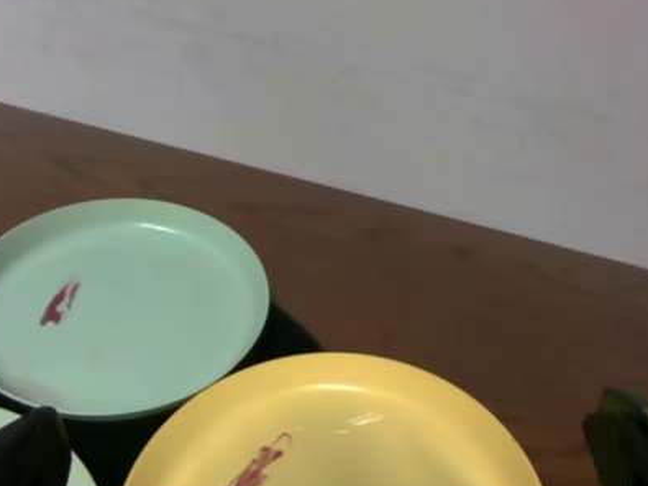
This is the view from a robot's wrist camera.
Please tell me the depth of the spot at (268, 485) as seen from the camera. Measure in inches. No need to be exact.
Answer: Maybe 10 inches.
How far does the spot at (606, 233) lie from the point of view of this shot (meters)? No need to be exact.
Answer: About 0.62 meters from the camera.
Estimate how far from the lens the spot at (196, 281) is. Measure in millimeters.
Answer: I'd say 358 millimeters.
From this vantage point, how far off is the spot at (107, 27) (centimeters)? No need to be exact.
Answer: Its depth is about 55 centimeters.
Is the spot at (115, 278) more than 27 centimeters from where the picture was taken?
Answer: Yes
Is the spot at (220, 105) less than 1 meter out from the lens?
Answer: Yes
